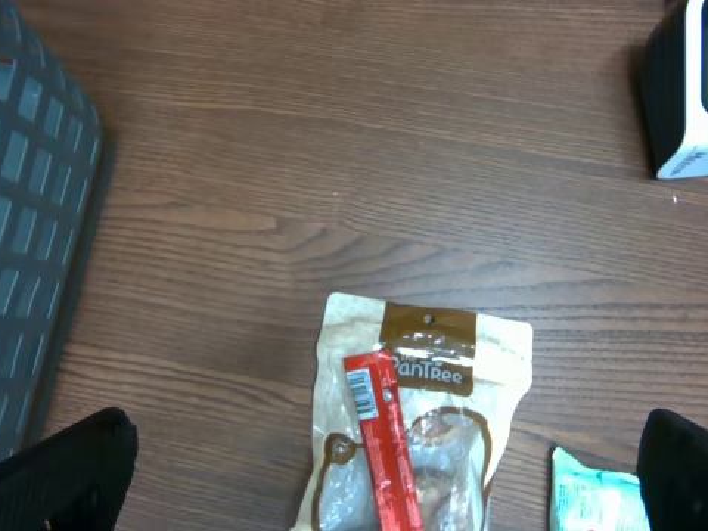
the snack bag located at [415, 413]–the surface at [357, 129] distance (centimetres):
23
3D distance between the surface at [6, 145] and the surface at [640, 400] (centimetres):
44
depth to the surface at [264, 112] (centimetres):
40
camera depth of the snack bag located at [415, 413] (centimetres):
32
